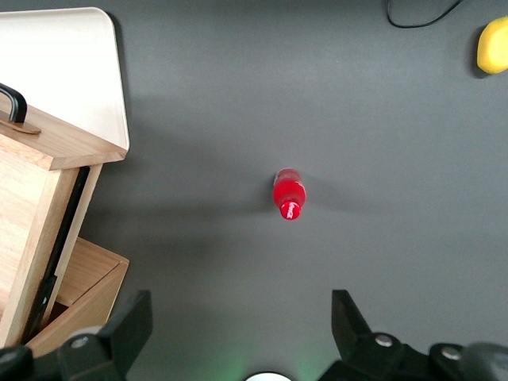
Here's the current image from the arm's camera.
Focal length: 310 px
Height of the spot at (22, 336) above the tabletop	26 cm
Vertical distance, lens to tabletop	58 cm
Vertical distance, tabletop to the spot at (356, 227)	0 cm
